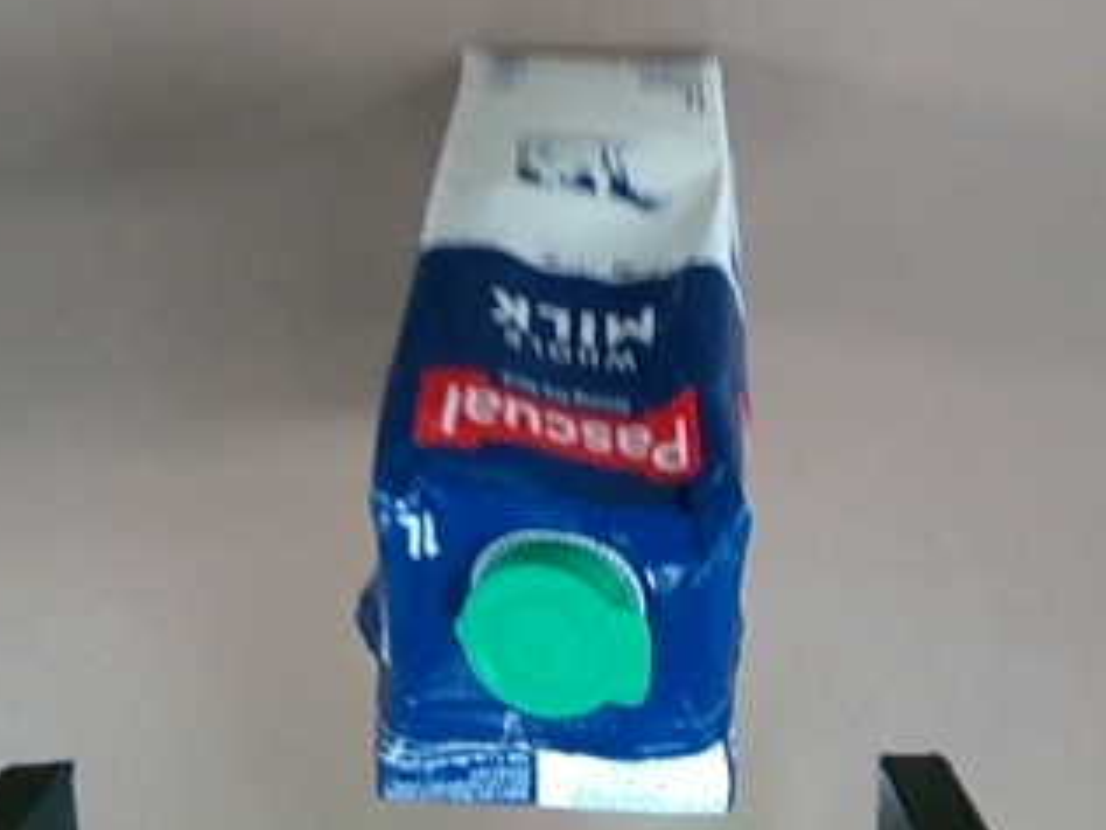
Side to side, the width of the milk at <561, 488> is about 72 mm.
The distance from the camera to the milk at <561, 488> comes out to 250 mm.
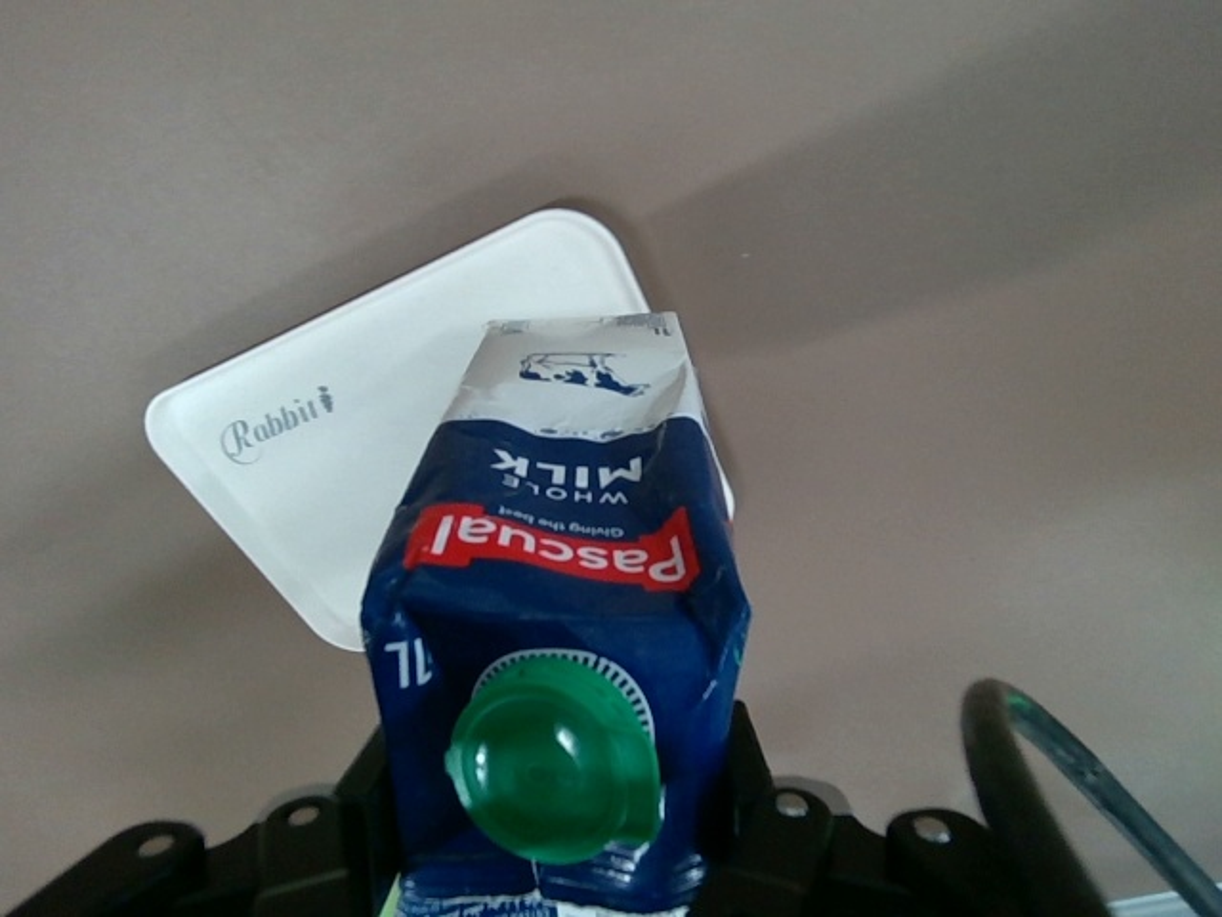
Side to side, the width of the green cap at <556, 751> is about 31 mm.
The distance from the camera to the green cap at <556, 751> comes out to 113 mm.
